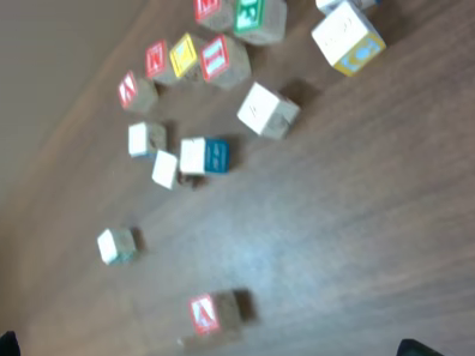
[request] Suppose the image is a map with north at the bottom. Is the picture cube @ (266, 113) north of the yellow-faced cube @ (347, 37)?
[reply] yes
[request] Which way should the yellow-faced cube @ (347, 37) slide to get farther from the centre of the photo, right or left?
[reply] right
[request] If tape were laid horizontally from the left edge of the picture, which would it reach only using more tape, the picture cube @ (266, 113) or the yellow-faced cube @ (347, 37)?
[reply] the yellow-faced cube
